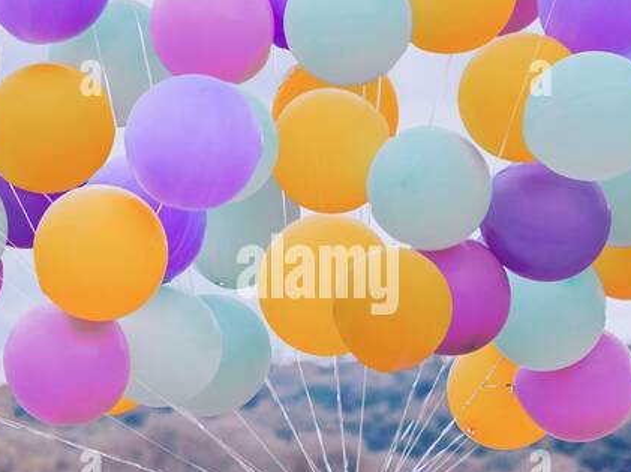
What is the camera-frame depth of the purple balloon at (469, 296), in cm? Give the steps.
Edge pixels: (468, 241), (468, 353)
Actual size across the view ~ 36.6 cm
Apparent size = 353 - 241 = 112 px
Focal length ~ 1860 px
Distance from the camera = focal length * actual size / apparent size = 1860 * 36.6 / 112 = 607.8 cm
